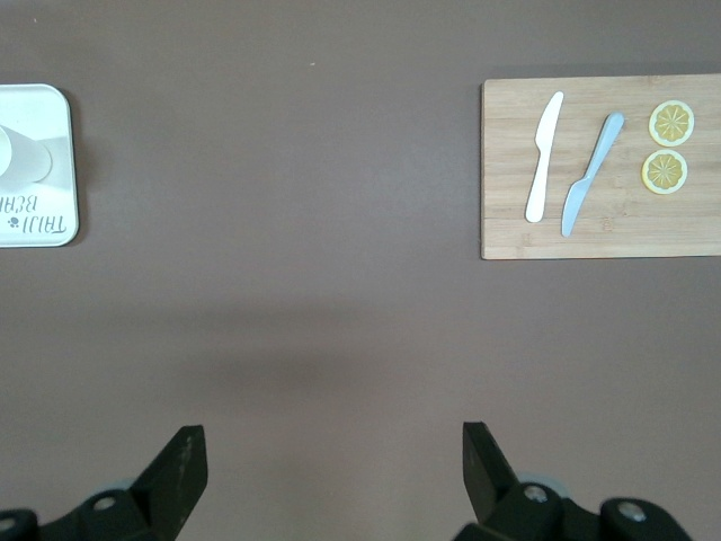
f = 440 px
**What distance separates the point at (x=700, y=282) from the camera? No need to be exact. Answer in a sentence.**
The distance between the lens and the point at (x=700, y=282) is 602 mm.

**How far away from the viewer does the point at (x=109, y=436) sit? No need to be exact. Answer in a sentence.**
The depth of the point at (x=109, y=436) is 641 mm.

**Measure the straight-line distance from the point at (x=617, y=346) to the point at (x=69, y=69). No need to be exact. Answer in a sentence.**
From the point at (x=617, y=346) to the point at (x=69, y=69) it is 858 mm.

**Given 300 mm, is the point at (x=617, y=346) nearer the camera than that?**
no

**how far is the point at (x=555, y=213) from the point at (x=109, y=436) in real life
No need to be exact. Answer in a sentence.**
Taking depth into account, the point at (x=109, y=436) and the point at (x=555, y=213) are 716 mm apart.

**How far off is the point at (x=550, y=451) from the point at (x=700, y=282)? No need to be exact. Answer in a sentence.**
Between the point at (x=700, y=282) and the point at (x=550, y=451), the distance is 317 mm.

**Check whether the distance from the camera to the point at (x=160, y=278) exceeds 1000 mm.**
no

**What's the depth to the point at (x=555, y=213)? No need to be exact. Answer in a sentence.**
The distance from the camera to the point at (x=555, y=213) is 587 mm.

